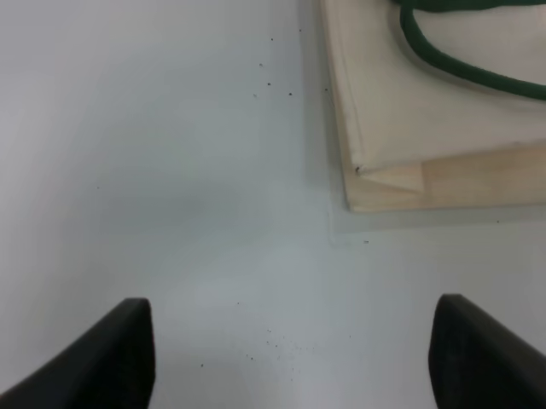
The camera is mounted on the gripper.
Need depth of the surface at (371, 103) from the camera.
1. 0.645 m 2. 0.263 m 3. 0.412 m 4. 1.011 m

3. 0.412 m

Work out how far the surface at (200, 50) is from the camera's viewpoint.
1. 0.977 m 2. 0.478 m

2. 0.478 m

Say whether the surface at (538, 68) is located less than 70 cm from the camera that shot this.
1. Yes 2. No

1. Yes

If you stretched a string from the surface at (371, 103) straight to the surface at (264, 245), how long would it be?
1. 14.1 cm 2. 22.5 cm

1. 14.1 cm

